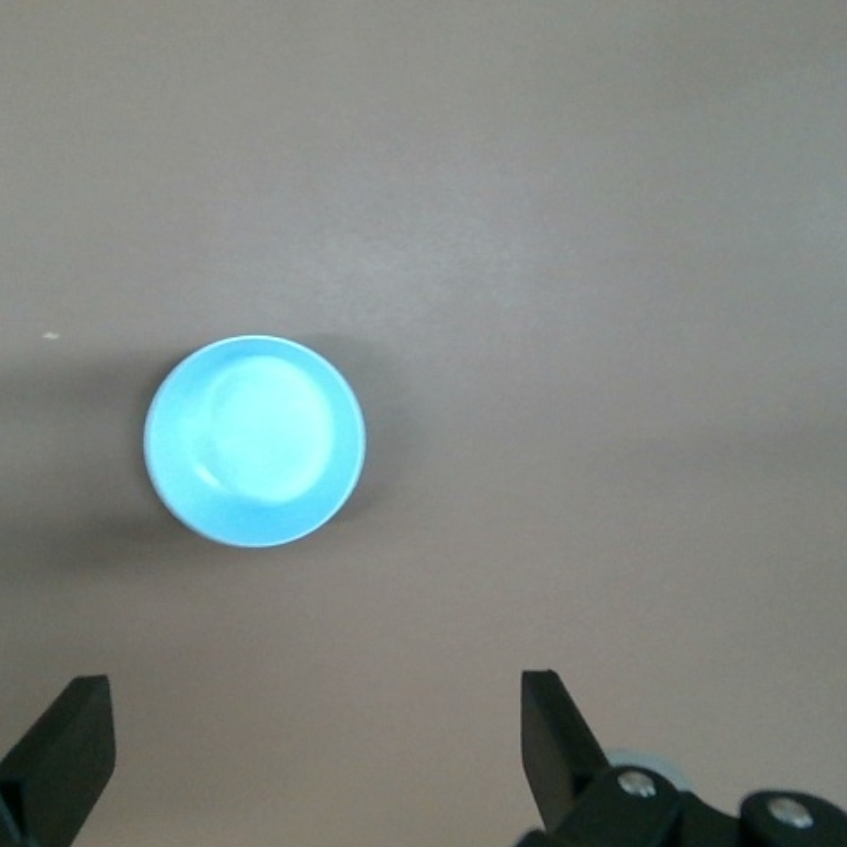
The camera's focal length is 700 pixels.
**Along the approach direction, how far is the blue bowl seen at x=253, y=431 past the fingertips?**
around 0.270 m

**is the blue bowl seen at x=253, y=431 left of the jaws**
yep

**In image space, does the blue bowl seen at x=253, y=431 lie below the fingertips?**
nope

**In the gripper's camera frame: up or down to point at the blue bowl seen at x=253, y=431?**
up

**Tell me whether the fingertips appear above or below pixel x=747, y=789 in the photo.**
above

